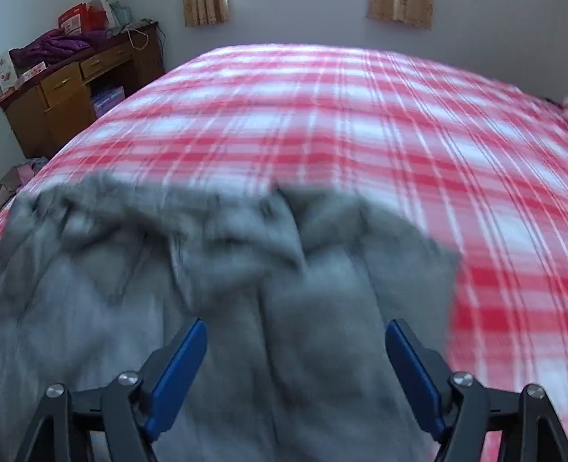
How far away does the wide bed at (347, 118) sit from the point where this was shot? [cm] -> 40.2 cm
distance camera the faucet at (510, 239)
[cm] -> no faucet visible
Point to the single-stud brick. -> no single-stud brick visible
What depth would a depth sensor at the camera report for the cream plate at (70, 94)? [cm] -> no cream plate visible
